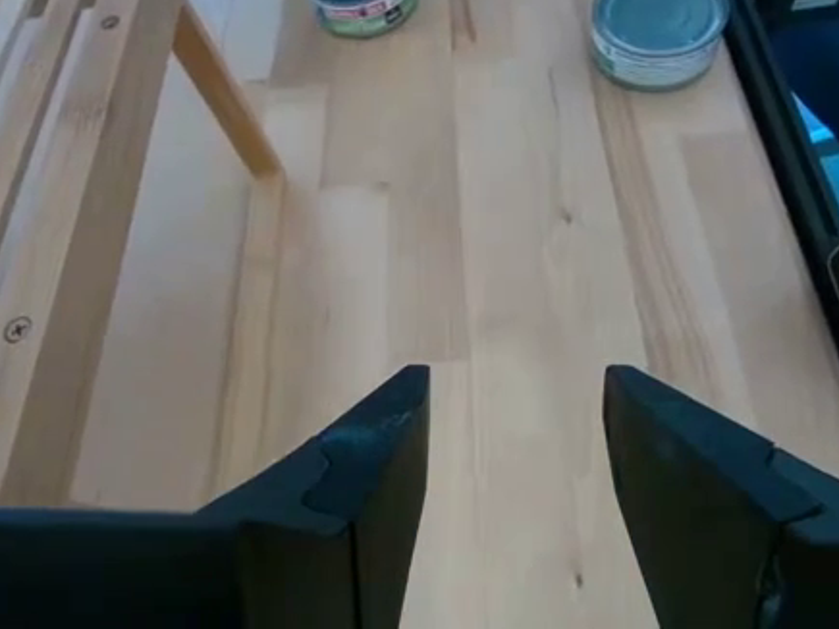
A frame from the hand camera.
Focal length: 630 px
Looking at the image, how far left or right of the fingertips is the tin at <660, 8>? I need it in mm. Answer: 131 mm right
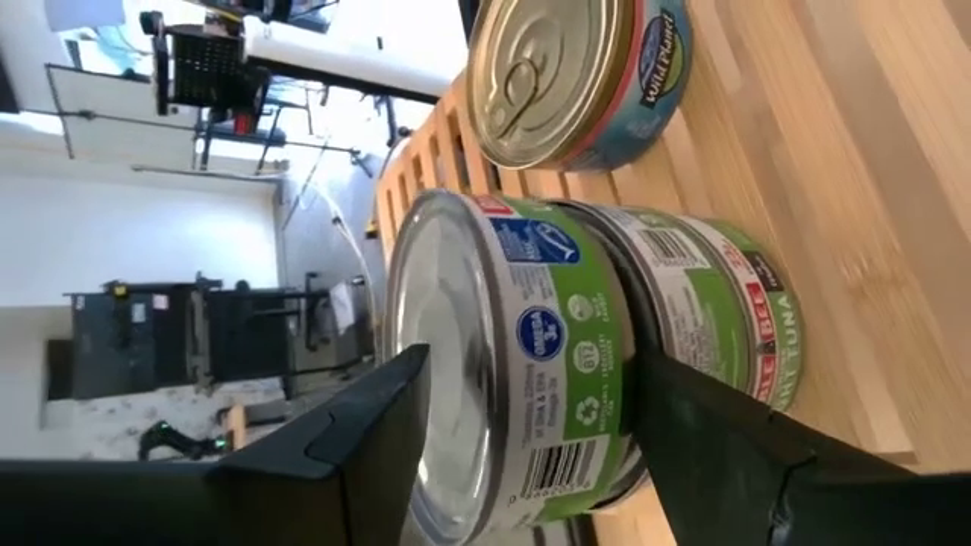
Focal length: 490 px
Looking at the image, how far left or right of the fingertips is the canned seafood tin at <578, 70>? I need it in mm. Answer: 19 mm right
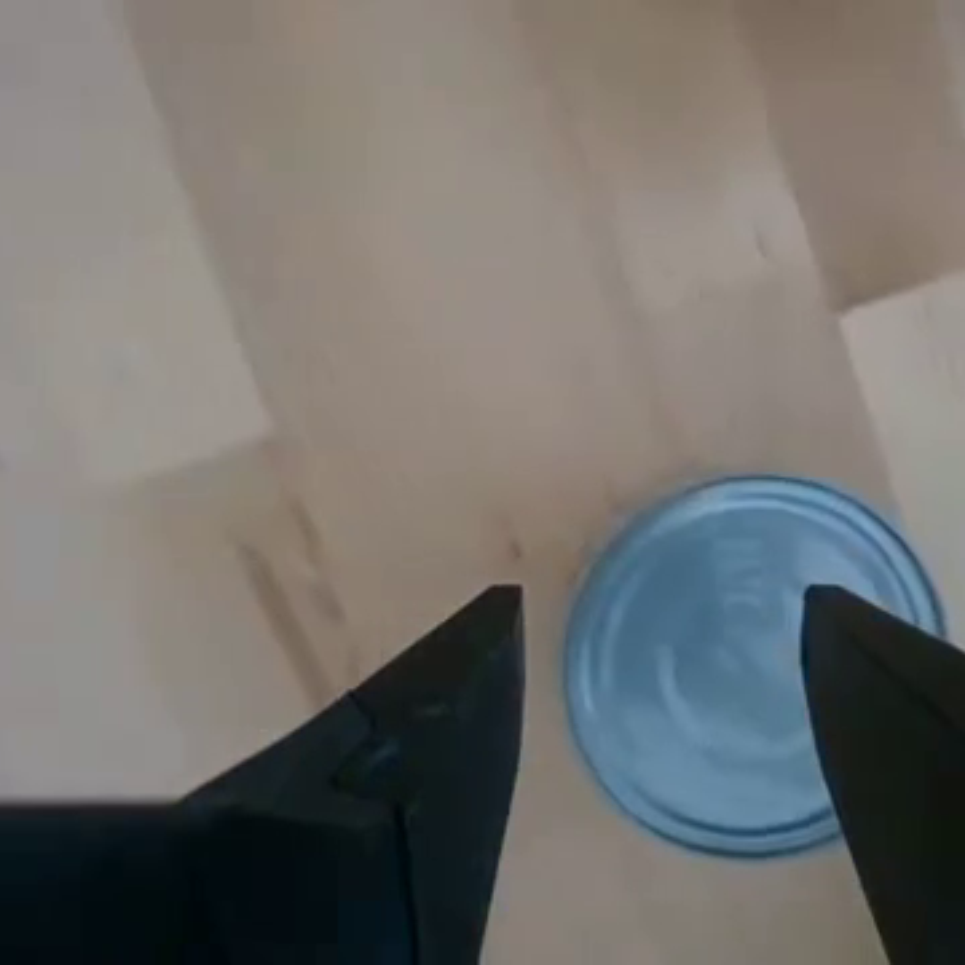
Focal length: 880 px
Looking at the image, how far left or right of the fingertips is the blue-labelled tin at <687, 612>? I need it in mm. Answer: 12 mm right
